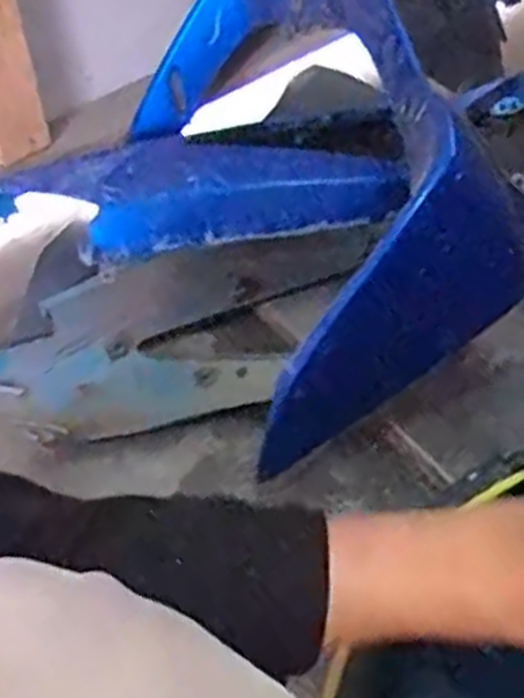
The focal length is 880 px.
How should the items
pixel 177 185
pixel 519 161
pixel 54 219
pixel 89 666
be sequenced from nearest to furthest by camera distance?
1. pixel 89 666
2. pixel 519 161
3. pixel 177 185
4. pixel 54 219

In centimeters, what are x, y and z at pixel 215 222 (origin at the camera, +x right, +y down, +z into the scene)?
(-4.1, -11.2, 76.2)

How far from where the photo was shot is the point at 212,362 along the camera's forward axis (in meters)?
0.85

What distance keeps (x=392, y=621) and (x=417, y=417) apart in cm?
49.6

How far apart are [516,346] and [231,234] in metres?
0.28

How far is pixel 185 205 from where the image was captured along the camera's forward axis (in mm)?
748

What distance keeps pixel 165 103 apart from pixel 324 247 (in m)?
0.23

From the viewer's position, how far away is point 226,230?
768 millimetres

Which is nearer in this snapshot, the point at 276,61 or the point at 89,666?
the point at 89,666

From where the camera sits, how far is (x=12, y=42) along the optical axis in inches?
31.61

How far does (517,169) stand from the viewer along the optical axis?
2.183 feet

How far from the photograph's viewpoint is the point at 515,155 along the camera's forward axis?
0.66 meters

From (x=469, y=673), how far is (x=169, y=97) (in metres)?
0.59

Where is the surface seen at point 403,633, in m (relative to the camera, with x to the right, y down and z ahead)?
(0.054, 0.110, 0.358)

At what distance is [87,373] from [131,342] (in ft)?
0.17

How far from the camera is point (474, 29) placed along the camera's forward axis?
35.37 inches

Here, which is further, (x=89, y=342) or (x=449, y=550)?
(x=89, y=342)

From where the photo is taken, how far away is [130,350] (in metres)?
0.85

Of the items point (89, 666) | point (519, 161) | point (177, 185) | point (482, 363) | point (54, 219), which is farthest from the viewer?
point (54, 219)

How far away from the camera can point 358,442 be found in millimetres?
817

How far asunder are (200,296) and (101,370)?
0.12 m

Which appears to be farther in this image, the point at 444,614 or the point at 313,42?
the point at 313,42

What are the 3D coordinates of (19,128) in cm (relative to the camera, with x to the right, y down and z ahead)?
(-24.6, -22.3, 86.0)
